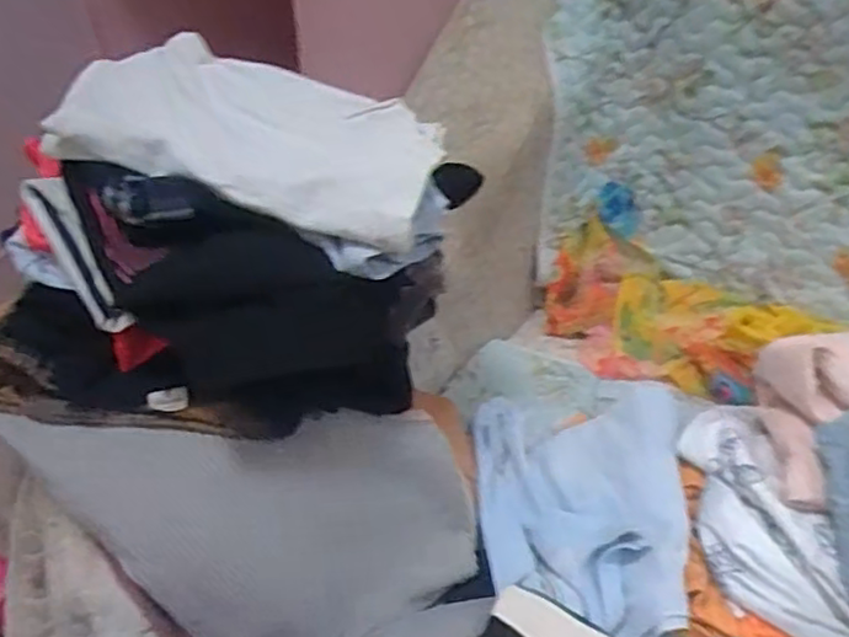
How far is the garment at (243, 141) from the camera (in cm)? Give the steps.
Endpoints: (70, 85), (424, 188)
Real span: about 28.2 cm
Span in pixels = sqrt((424 - 70)^2 + (188 - 85)^2) = 369 px
Focal length: about 780 px
Depth = focal length * real span / span in pixels = 780 * 28.2 / 369 = 59.6 cm
